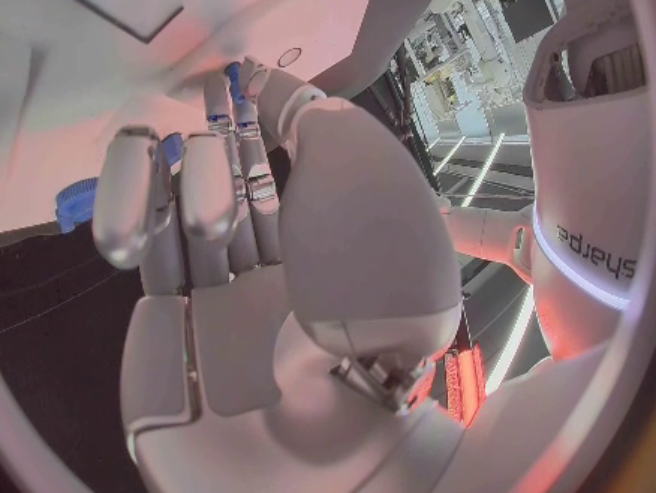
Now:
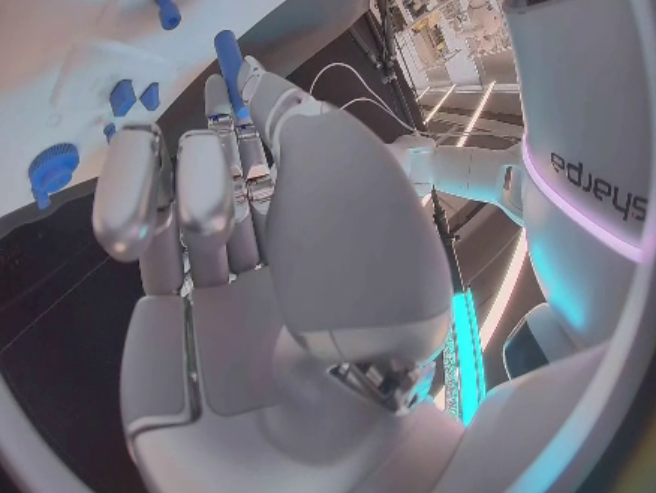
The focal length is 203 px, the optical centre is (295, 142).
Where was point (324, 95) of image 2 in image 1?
hidden
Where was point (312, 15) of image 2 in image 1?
[343, 79]
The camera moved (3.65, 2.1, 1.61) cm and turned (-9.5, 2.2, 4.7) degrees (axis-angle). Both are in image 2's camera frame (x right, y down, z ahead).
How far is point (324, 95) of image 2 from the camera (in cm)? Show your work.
Same point in image 1: hidden, so can't triangulate
Depth by eye: about 63.9 cm
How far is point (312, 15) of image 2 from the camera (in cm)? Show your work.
Same point in image 1: (343, 79)
Lens distortion: too large to triangulate
Depth by eye: about 34.2 cm
